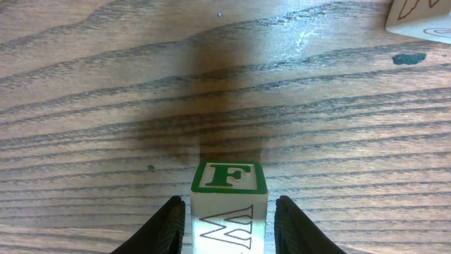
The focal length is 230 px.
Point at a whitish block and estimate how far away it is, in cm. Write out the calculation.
Location: (229, 190)
Edges: (191, 207), (266, 207)
Size in pixels = 266 - 191 = 75 px
True size ~ 2.6 cm
Depth = focal length * true size / size in pixels = 230 * 2.6 / 75 = 8.0 cm
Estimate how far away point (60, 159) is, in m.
0.115
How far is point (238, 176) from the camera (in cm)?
8.9
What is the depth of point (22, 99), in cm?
10.7
